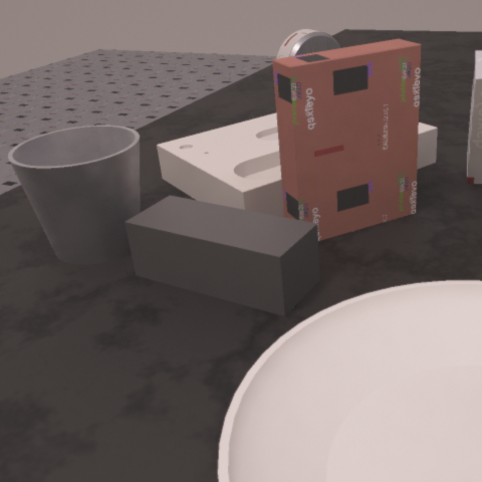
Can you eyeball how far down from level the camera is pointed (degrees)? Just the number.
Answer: 27
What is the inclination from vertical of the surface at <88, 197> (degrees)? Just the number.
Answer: 9
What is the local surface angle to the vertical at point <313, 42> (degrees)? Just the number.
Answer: 1
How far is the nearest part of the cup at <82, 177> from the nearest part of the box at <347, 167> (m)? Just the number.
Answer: 0.098
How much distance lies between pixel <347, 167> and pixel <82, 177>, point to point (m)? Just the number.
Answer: 0.180
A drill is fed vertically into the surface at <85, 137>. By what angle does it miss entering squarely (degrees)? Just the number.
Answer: 80
